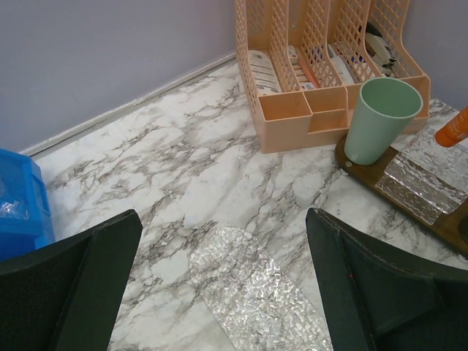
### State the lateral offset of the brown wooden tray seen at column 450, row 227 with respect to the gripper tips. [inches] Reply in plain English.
The TCP must translate sideways to align with the brown wooden tray seen at column 450, row 227, by 13.2 in to the right.

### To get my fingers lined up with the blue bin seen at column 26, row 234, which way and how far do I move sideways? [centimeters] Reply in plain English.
The TCP must translate sideways to align with the blue bin seen at column 26, row 234, by 28.1 cm to the left.

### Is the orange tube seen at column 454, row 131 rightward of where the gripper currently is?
yes

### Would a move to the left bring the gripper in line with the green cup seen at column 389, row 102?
no

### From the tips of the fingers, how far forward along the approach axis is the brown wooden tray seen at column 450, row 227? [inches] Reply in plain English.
The fingertips would draw even with the brown wooden tray seen at column 450, row 227 after a forward move of 5.4 in.

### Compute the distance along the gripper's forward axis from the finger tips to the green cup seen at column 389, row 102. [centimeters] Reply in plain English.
Ignoring sideways offset, the green cup seen at column 389, row 102 is ahead of the fingertips along the gripper's axis by 30.0 cm.

